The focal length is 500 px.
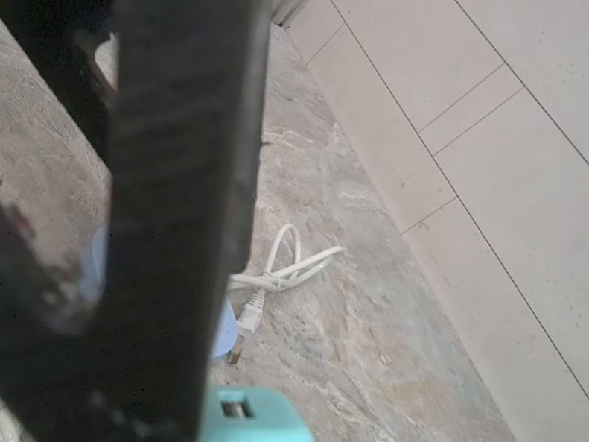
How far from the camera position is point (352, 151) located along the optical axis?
74.6 centimetres

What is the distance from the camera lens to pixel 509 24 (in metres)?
0.681

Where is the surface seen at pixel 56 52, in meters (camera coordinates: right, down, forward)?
(-0.054, -0.036, 0.105)

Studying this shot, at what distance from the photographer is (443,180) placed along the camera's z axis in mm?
714

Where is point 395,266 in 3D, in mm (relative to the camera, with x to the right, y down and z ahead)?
(109, 51, 641)

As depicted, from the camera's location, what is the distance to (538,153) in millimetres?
656

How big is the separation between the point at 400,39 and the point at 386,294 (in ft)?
1.184

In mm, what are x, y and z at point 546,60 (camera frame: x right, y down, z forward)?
(269, -168, 657)

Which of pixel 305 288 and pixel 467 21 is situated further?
pixel 467 21

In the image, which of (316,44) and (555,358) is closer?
(555,358)

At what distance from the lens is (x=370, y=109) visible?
30.83 inches

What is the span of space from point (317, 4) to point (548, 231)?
0.464 metres

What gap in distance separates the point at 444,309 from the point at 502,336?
0.219 feet

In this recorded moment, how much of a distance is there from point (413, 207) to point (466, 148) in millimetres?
93

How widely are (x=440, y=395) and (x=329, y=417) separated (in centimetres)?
17.9

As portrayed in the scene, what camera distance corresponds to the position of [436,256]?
71.4 cm

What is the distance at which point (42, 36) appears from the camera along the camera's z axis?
0.104 meters

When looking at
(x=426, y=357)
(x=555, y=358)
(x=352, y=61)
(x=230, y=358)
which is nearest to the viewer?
(x=230, y=358)

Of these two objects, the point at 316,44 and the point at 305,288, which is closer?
the point at 305,288

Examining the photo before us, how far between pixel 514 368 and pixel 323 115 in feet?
1.218

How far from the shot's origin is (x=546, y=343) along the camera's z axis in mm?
638

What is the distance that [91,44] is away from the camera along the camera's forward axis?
0.106m

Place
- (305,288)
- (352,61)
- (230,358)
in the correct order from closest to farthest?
1. (230,358)
2. (305,288)
3. (352,61)
